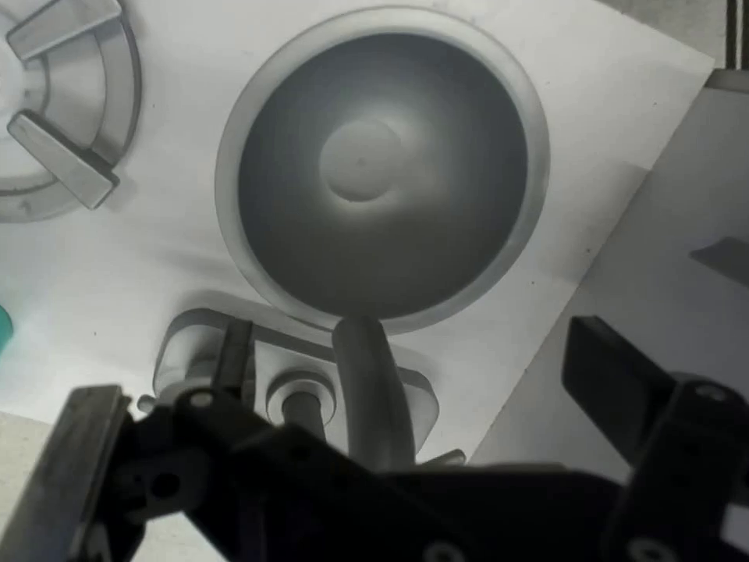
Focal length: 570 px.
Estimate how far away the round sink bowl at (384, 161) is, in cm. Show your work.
Real size ≈ 15.3 cm
Edge pixels: (219, 157), (546, 180)
Size in the image = sqrt((546 - 219)^2 + (180 - 157)^2) = 328 px
Depth = focal length * real size / size in the image = 570 * 15.3 / 328 = 26.6 cm
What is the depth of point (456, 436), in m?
0.343
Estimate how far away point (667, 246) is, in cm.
25.8
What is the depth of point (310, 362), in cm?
29.2
